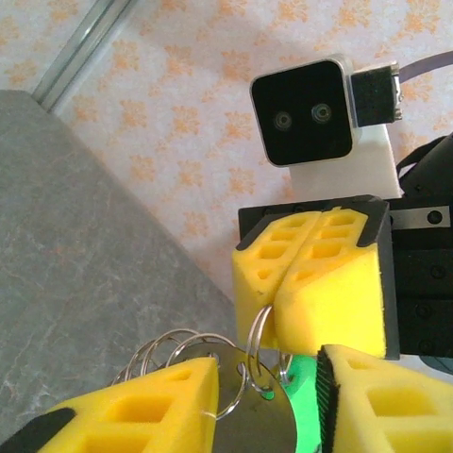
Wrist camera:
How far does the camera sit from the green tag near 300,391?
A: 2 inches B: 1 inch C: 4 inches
C
